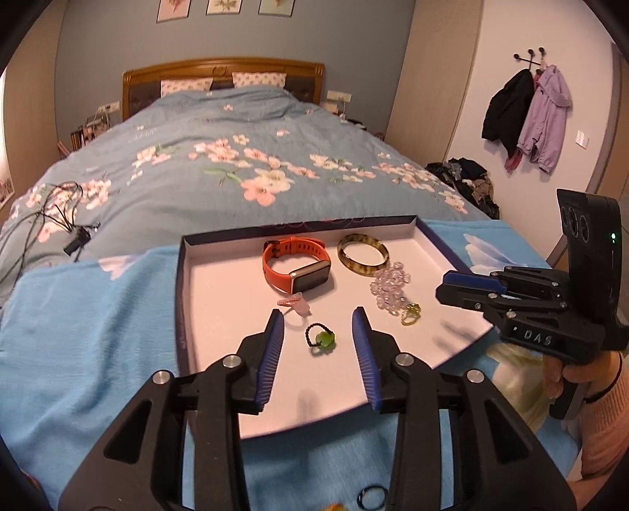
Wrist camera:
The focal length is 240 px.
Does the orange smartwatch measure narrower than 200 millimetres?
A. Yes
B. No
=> A. Yes
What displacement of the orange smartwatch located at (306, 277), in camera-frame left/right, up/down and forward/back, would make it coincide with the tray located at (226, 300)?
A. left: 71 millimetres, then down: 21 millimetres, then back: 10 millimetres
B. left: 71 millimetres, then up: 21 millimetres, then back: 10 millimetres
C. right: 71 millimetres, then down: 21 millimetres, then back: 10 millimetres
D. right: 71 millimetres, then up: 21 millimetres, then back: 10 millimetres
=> A. left: 71 millimetres, then down: 21 millimetres, then back: 10 millimetres
